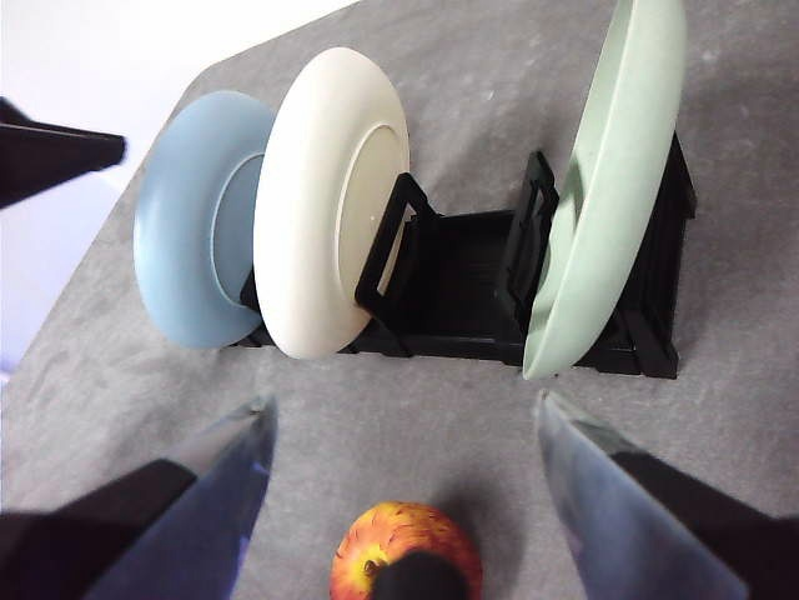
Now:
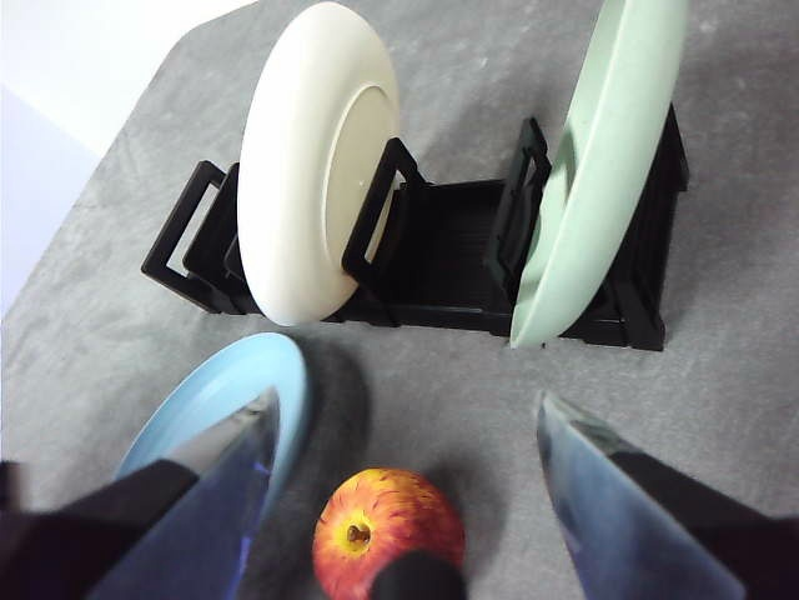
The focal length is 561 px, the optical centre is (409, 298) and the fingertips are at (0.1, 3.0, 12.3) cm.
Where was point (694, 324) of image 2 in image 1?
[707, 351]
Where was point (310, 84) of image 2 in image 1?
[322, 127]
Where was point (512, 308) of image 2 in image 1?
[524, 337]
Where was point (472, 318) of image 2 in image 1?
[484, 347]
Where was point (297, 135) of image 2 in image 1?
[311, 176]
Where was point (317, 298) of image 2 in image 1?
[331, 330]
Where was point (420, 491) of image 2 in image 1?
[436, 525]
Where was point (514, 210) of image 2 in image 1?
[524, 241]
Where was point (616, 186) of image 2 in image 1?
[622, 222]
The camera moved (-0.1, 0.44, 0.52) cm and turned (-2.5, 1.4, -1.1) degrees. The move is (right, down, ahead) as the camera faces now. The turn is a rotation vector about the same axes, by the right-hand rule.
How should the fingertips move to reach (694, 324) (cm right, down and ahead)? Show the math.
Match in image 1: (707, 351)
Lens distortion: small
Without the rotation = (707, 351) rotated by (2.5, -1.4, 1.1) degrees = (688, 331)
Parallax in y = 331 - 324 = 7 px, too small to triangulate
Depth by eye ≈ 30.2 cm
Right of the camera = (x - centre x) · depth / focal length = (694 - 409) · 30.2 / 561 = 15.3 cm
Down from the camera = (y - centre y) · depth / focal length = (324 - 298) · 30.2 / 561 = 1.4 cm
Offset = (right, down, depth) - fingertips = (15.3, 1.4, 30.2) - (0.1, 3.0, 12.3) = (15.2, -1.6, 17.9) cm
Would closing now pinch that exact spot? no
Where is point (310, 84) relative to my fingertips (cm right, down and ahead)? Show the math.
Match in image 1: (322, 127)
Lens distortion: small
Without the rotation = (322, 127) rotated by (2.5, -1.4, 1.1) degrees = (310, 97)
Parallax in y = 97 - 84 = 13 px
Pixels from centre = 97 - 298 = -201 px
Depth = (focal length · move down - pixels from centre · move ahead) / parallax = (561 · 0.44 - (-201) · 0.52) / 13 = (246.84 - (-104.52)) / 13 = 351.36 / 13 = 27.0 cm
Right of the camera = (x - centre x) · depth / focal length = (310 - 409) · 27.0 / 561 = -4.8 cm
Down from the camera = (y - centre y) · depth / focal length = (84 - 298) · 27.0 / 561 = -10.3 cm
Offset = (right, down, depth) - fingertips = (-4.8, -10.3, 27.0) - (0.1, 3.0, 12.3) = (-4.9, -13.3, 14.7) cm
Would closing now pinch that exact spot? no
